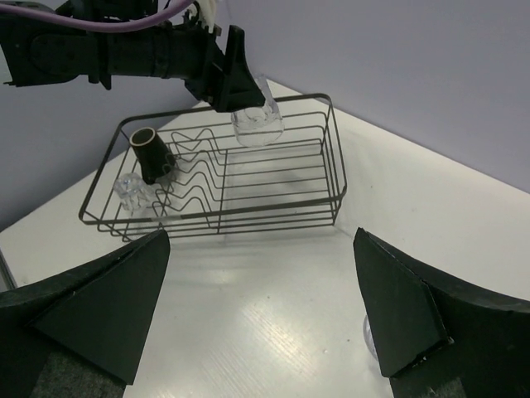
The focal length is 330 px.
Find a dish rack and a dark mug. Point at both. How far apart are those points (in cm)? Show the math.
Dish rack: at (227, 186), depth ≈ 63.2 cm
Dark mug: at (155, 157), depth ≈ 61.2 cm
Difference across the image ≈ 14.5 cm
Depth difference = 63.2 − 61.2 = 2.0 cm
Straight-line distance = √(difference across the image² + depth difference²) = √(14.5² + 2.0²) = 14.6 cm
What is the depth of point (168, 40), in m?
0.354
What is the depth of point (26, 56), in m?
0.291
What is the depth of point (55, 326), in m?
0.073
